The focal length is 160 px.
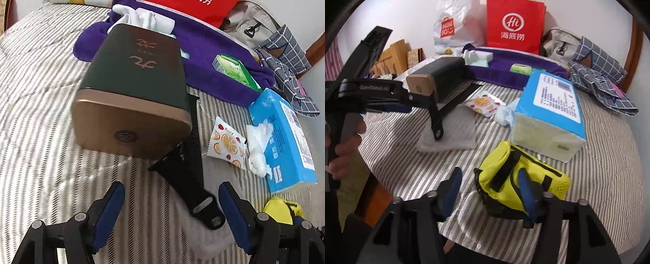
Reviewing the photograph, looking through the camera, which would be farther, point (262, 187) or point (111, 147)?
point (262, 187)

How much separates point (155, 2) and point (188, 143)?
0.396 metres

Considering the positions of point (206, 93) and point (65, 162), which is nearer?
point (65, 162)

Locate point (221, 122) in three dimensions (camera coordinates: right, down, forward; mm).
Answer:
(79, -13, 209)

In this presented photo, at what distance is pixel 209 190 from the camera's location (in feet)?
0.507

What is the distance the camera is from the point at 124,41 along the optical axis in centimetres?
12.4

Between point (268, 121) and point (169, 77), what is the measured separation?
0.591ft

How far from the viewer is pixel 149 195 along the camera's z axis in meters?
0.132

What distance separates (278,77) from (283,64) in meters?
0.132

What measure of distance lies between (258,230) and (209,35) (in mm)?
397

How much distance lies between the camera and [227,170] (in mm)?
176

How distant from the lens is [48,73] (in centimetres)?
15.4

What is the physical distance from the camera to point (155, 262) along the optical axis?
0.338 ft

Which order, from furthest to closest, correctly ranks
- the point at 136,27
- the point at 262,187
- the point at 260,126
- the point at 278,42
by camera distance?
the point at 278,42 → the point at 260,126 → the point at 262,187 → the point at 136,27

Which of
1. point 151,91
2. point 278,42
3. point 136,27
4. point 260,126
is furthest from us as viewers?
point 278,42

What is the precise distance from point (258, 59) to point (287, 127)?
31.2 cm

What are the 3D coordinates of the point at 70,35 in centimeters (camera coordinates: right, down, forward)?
(-15.3, -16.2, 20.3)

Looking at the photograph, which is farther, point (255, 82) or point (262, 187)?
point (255, 82)

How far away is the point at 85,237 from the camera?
60mm

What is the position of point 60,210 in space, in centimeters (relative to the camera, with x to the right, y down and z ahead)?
(-8.2, 6.0, 9.9)

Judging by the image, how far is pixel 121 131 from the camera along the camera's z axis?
108mm

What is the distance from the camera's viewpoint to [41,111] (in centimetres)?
13.1

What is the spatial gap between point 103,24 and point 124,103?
0.543ft
